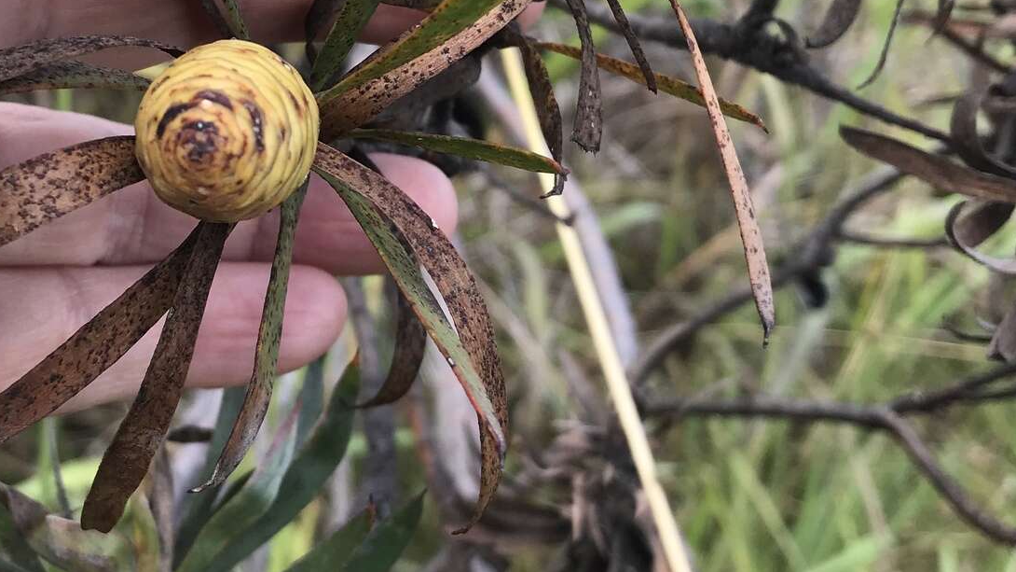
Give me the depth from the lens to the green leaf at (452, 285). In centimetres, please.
Somewhere near 15.3 cm.
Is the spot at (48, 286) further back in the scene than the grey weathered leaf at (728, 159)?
Yep
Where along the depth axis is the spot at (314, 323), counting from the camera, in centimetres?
24.5 cm or so.
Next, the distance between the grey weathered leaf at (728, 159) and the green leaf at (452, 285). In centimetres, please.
About 3.1 cm apart.
